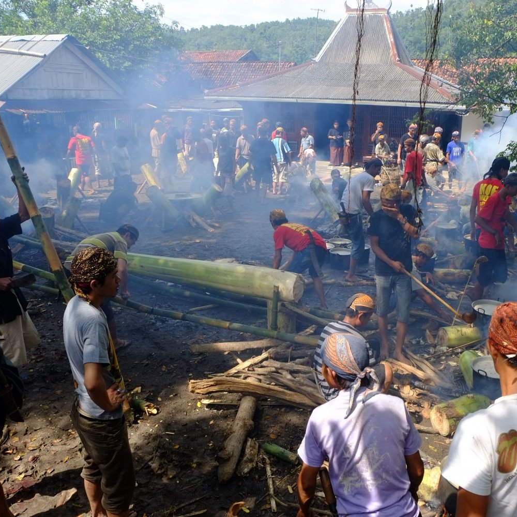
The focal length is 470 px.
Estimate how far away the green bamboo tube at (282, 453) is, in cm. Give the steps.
Endpoints: (262, 444), (298, 461)
Physical size: about 34.7 cm
Apparent size = sqrt((298 - 262)^2 + (461 - 444)^2) = 40 px
Distance = focal length * physical size / apparent size = 470 * 34.7 / 40 = 407.7 cm
